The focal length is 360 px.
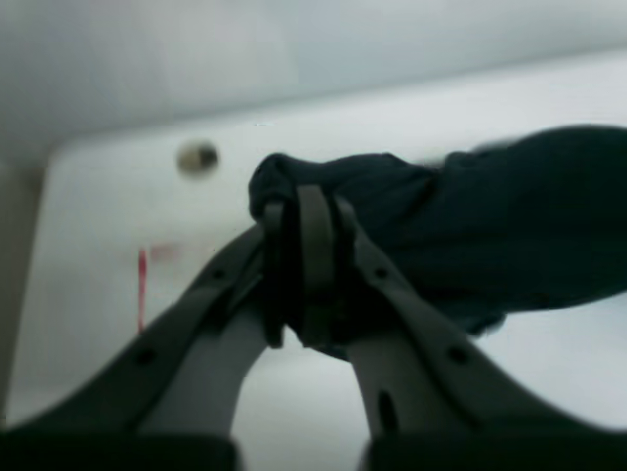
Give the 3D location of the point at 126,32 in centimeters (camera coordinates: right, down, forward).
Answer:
(-24.2, -26.2, 45.2)

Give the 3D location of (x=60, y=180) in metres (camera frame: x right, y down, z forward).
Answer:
(-0.375, -0.081, 0.515)

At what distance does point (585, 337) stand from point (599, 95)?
13.77 inches

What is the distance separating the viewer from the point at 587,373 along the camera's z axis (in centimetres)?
34.8

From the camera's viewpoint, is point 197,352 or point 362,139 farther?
point 362,139

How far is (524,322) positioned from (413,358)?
0.376 metres

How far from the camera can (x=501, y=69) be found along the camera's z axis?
1.787ft

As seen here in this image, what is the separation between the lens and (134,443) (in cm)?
3.8

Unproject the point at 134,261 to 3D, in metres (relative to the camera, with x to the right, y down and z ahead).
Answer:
(-0.229, 0.033, 0.446)

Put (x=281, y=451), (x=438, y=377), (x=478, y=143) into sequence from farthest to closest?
(x=478, y=143) → (x=281, y=451) → (x=438, y=377)

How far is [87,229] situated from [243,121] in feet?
0.883

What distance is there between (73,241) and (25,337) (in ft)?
0.419

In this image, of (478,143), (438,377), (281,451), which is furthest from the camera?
(478,143)

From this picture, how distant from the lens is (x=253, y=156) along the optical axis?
0.507m

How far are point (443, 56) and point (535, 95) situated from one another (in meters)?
0.145

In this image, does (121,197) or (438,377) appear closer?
(438,377)

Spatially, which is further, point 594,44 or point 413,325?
point 594,44

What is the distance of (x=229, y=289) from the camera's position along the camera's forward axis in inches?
3.19

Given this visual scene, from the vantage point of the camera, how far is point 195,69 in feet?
1.669

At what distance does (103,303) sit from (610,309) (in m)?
0.566

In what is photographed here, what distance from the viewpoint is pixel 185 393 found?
62 mm

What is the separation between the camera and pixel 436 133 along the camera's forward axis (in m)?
0.496

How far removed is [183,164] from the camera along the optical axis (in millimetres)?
510
